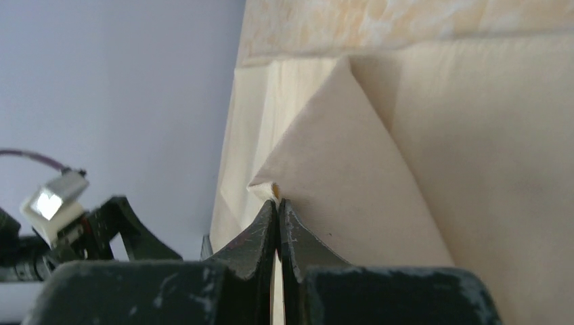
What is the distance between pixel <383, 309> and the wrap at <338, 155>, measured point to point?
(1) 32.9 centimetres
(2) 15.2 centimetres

(2)

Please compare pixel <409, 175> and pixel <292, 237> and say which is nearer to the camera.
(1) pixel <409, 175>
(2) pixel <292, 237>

(2)

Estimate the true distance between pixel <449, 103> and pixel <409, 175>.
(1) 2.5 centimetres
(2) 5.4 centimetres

(2)

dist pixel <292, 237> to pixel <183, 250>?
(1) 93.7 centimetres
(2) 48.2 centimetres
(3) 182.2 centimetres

(1)

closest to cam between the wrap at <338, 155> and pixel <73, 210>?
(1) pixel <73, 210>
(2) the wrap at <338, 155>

(2)

